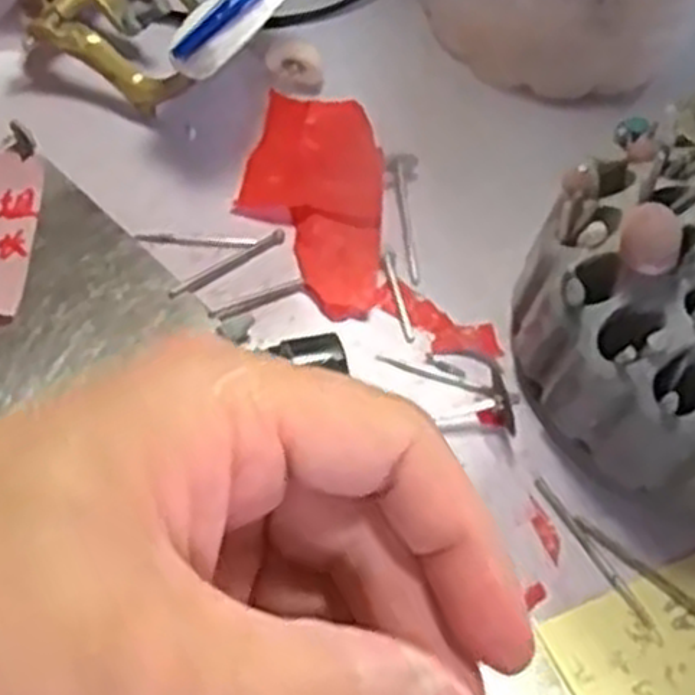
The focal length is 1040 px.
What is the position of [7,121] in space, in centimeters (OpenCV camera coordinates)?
(-11.7, -7.7, 34.1)

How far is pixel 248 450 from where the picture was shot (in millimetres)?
185

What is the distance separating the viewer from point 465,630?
19.9 centimetres

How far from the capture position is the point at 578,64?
1.216 feet

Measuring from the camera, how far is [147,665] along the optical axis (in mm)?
169

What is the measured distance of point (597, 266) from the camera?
293mm

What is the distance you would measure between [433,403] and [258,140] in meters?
0.108

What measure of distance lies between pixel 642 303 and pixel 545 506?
2.64 inches

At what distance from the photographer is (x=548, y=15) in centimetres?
35.0

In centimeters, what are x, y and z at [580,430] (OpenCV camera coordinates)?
(6.4, 2.1, 31.1)

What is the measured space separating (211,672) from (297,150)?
218 millimetres

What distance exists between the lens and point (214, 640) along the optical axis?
17.6 cm

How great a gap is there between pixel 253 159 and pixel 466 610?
196 mm

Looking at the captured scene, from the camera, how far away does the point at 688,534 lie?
316 mm

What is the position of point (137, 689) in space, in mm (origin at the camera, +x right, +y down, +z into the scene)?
(-33, 52, 168)

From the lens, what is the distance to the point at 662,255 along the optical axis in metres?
0.269

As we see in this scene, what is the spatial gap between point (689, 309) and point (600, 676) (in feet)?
0.313
